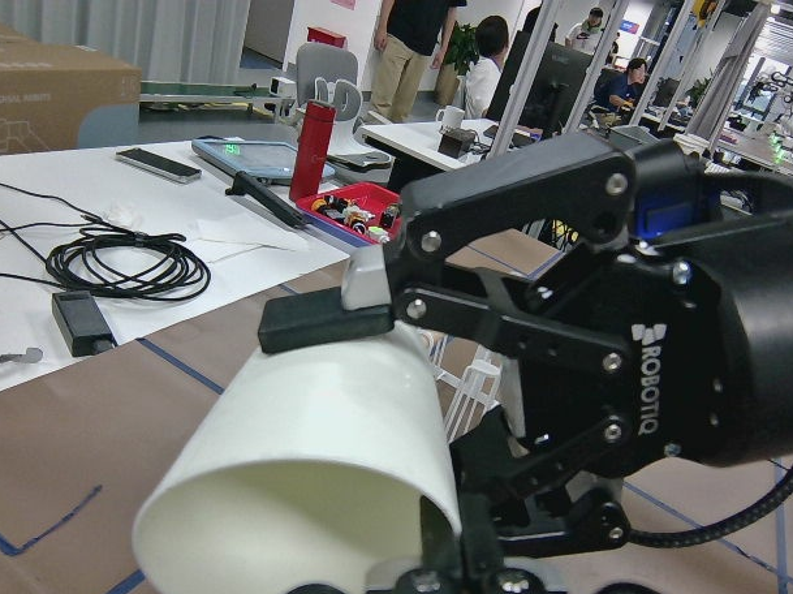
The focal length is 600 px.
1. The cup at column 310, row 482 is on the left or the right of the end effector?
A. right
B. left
B.
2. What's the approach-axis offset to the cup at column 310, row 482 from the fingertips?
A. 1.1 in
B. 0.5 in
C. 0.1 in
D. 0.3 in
A.
